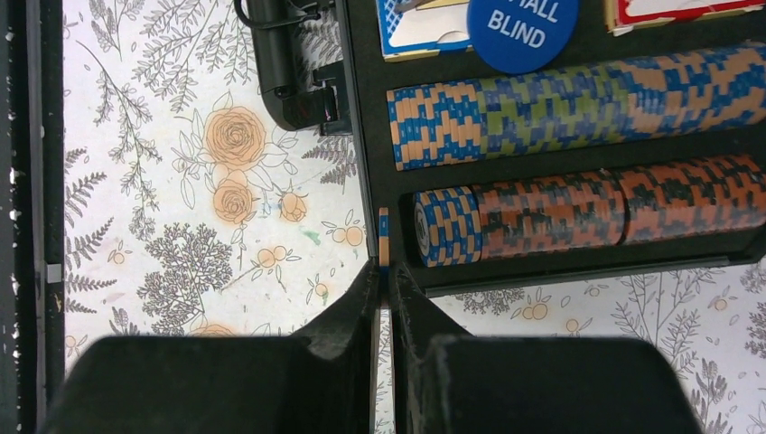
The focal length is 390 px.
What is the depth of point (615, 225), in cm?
18.0
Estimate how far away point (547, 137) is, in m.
0.179
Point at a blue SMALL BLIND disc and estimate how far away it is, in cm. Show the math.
Pixel: (519, 29)
Edges: (470, 37), (570, 37)
Span in pixels = 570 - 470 = 100 px
True span ≈ 4.6 cm
Distance = focal length * true span / span in pixels = 390 * 4.6 / 100 = 17.9 cm
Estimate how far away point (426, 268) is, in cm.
20.3
